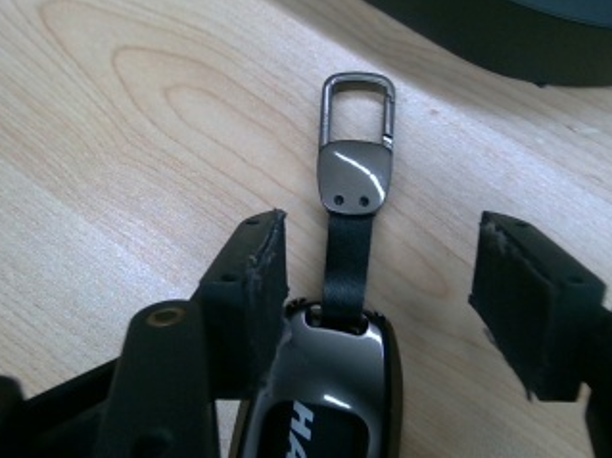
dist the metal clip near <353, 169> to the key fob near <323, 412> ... 5.3 centimetres
